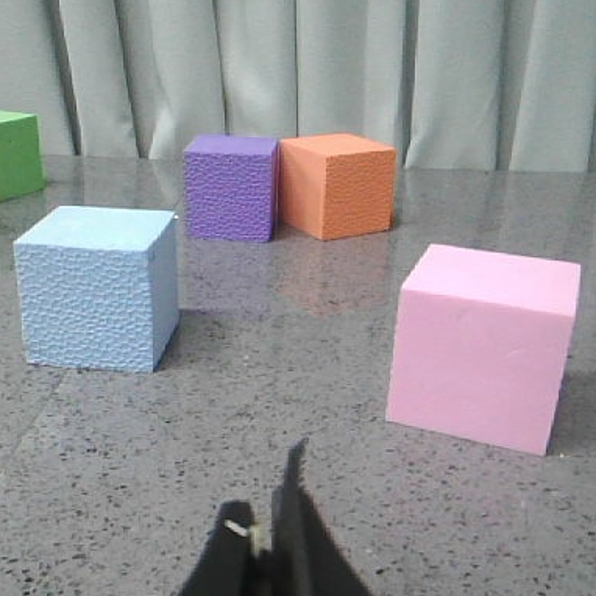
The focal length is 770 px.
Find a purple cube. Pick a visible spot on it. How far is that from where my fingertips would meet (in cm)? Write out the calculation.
Where the fingertips would meet: at (274, 557), depth ≈ 11.7 cm
Purple cube: at (230, 170), depth ≈ 51.4 cm
Forward = object depth - fingertip depth = 51.4 - 11.7 = 39.7 cm
Right of the fingertips ≈ -1.9 cm
Down from the fingertips ≈ -15.0 cm
Total distance = √(forward² + right² + down²) = √(39.7² + (-1.9)² + (-15.0)²) = 42.5 cm
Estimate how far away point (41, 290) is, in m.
0.343
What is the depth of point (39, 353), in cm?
35.7
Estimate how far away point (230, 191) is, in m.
0.519
